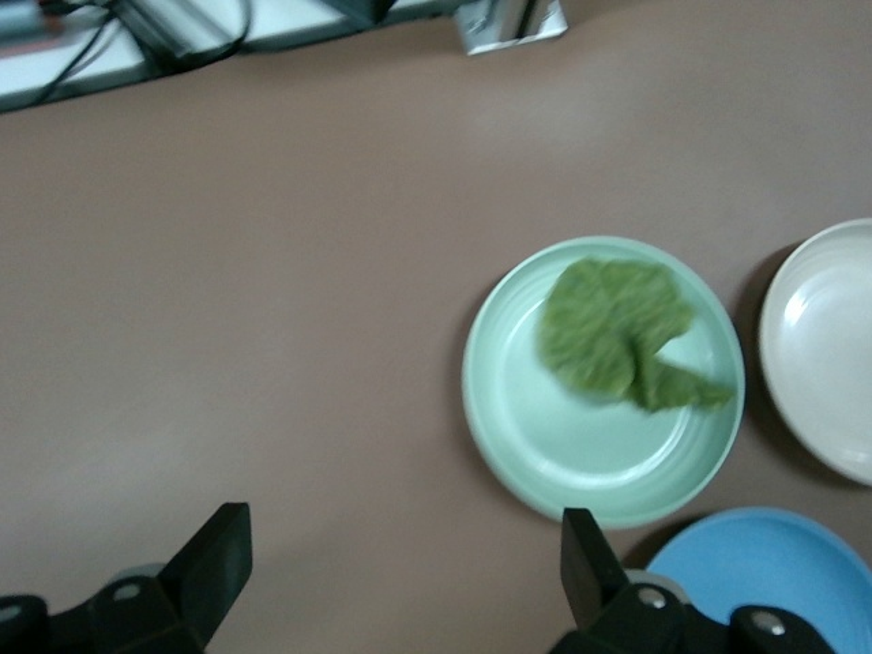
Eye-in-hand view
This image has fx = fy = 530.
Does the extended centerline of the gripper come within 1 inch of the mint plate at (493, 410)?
no
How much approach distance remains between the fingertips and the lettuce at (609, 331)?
22 centimetres
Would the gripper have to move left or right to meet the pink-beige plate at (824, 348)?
right
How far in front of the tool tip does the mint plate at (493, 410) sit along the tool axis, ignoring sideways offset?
20 centimetres
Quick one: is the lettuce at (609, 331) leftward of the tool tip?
no
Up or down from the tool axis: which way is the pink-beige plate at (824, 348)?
up
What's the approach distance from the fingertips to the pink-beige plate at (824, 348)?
24 centimetres
